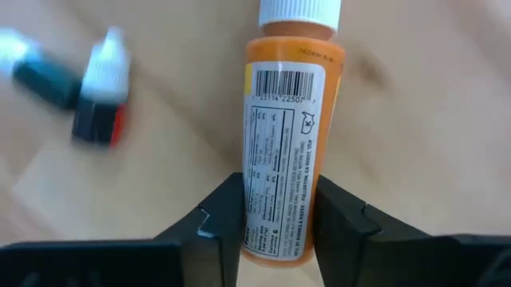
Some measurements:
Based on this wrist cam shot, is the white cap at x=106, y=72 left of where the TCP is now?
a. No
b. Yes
b
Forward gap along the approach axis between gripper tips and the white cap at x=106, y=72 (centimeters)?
1.1 cm
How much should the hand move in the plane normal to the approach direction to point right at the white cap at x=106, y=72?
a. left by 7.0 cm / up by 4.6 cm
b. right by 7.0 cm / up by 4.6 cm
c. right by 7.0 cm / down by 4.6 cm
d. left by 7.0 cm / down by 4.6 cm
a
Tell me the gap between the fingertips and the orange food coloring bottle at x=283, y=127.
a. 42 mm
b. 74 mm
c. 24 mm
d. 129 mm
a
